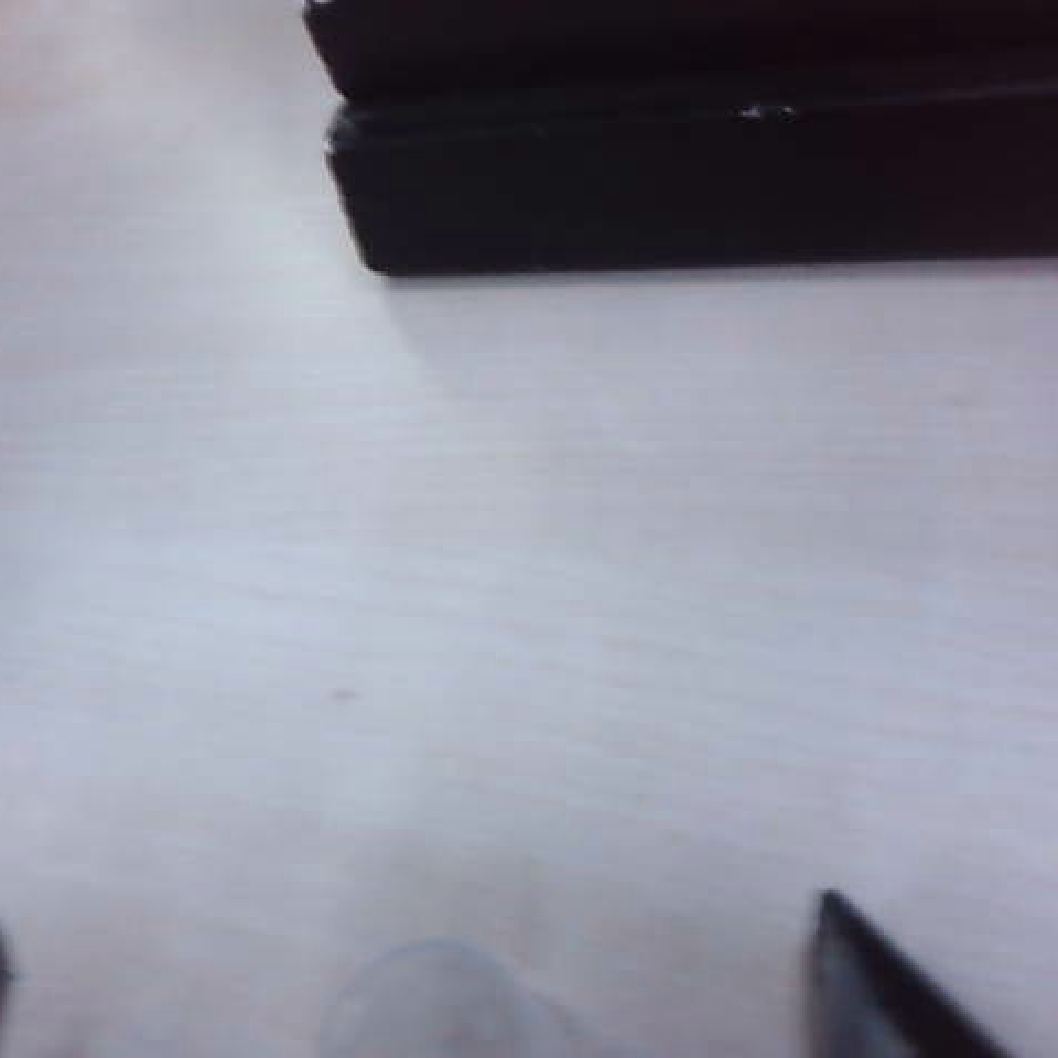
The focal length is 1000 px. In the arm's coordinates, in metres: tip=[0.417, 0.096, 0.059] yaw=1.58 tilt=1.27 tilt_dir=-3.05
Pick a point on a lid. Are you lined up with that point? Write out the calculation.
Lid: at (435, 1003)
Where the gripper would land if lowered straight down: (478, 985)
Offset right in the picture ≈ -0.005 m
Offset up in the picture ≈ -0.001 m
Picture right, in the arm's axes = (cos(yaw), sin(yaw)) = (cos(1.58), sin(1.58)) = (-0.009, 1.000)
Picture up, in the arm's axes = (-sin(yaw), cos(yaw)) = (-1.000, -0.009)
Move = offset right · picture right + offset up · picture up = -0.005 · (-0.009, 1.000) + (-0.001) · (-1.000, -0.009) = (0.001, -0.005) m
Target = tip + move = (0.417, 0.096) + (0.001, -0.005) = (0.418, 0.091) m
Length of the move = √(0.001² + (-0.005)²) = 0.005 m
Lined up (within 0.02 m)? 0.005 < 0.02, so yes
